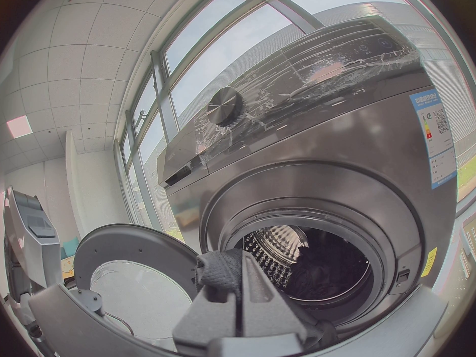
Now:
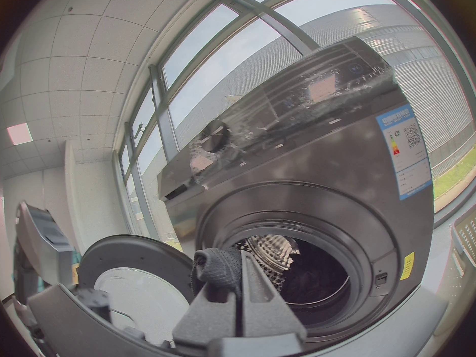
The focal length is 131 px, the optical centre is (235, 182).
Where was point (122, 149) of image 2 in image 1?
[123, 138]
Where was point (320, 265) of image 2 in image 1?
[331, 259]
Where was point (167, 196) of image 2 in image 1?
[167, 181]
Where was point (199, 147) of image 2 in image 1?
[205, 121]
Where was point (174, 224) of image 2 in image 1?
[176, 213]
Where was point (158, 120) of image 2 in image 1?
[160, 107]
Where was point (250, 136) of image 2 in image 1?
[271, 104]
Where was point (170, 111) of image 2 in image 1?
[173, 98]
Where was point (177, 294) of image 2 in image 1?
[178, 289]
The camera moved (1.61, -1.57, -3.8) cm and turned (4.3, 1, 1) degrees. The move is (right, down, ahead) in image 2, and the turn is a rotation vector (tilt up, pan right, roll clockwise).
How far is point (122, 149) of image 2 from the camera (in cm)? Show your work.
In image 1: (123, 138)
Lens distortion: too large to triangulate
Depth by eye ≈ 276.6 cm
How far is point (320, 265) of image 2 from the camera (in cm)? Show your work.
In image 1: (331, 259)
Lens distortion: too large to triangulate
Depth by eye ≈ 32.1 cm
